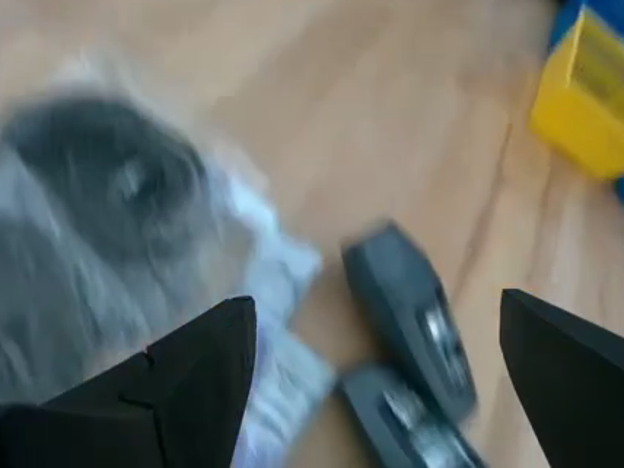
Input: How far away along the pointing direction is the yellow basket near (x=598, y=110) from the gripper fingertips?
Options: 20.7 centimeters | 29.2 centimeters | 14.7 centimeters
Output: 29.2 centimeters
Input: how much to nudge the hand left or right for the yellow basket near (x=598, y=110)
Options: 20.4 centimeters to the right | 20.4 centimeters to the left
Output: 20.4 centimeters to the right
